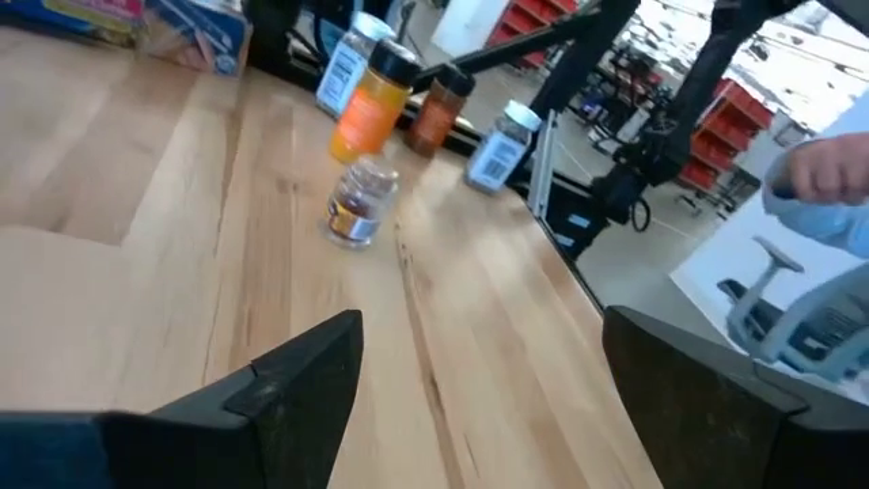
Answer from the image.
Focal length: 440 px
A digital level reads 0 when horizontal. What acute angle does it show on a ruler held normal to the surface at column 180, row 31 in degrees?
6
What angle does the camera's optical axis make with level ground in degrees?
28
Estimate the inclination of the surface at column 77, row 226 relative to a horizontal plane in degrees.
0
